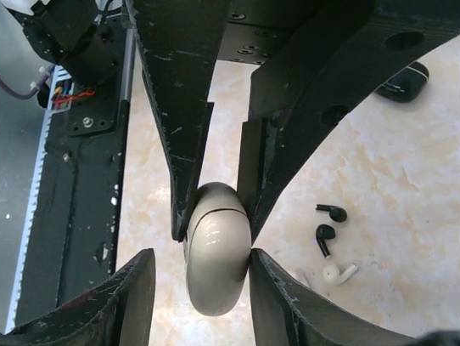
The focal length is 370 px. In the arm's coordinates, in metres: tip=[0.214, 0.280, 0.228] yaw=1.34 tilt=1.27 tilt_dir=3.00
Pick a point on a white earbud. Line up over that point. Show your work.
White earbud: pixel (336, 275)
Where the gripper would land: (201, 257)
Offset right in the image ≈ 0.067 m
Offset up in the image ≈ 0.030 m, ignoring height (the point only appears below the landing spot because of the viewpoint)
Image right, in the arm's axes = (cos(yaw), sin(yaw)) = (cos(1.34), sin(1.34)) = (0.229, 0.973)
Image up, in the arm's axes = (-sin(yaw), cos(yaw)) = (-0.973, 0.229)
Move = offset right × image right + offset up × image up = 0.067 × (0.229, 0.973) + 0.030 × (-0.973, 0.229) = (-0.014, 0.072) m
Target = tip + move = (0.214, 0.280) + (-0.014, 0.072) = (0.200, 0.352) m
Distance to move = √((-0.014)² + 0.072²) = 0.073 m
Lined up before the move (within 0.02 m)? 0.073 ≥ 0.02, so no
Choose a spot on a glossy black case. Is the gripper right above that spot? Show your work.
Glossy black case: pixel (403, 82)
Where the gripper would land: (201, 257)
Offset right in the image ≈ 0.152 m
Offset up in the image ≈ 0.214 m
Image right, in the arm's axes = (cos(yaw), sin(yaw)) = (cos(1.34), sin(1.34)) = (0.229, 0.973)
Image up, in the arm's axes = (-sin(yaw), cos(yaw)) = (-0.973, 0.229)
Move = offset right × image right + offset up × image up = 0.152 × (0.229, 0.973) + 0.214 × (-0.973, 0.229) = (-0.173, 0.197) m
Target = tip + move = (0.214, 0.280) + (-0.173, 0.197) = (0.041, 0.477) m
Distance to move = √((-0.173)² + 0.197²) = 0.262 m
Lined up (within 0.02 m)? 0.262 ≥ 0.02, so no
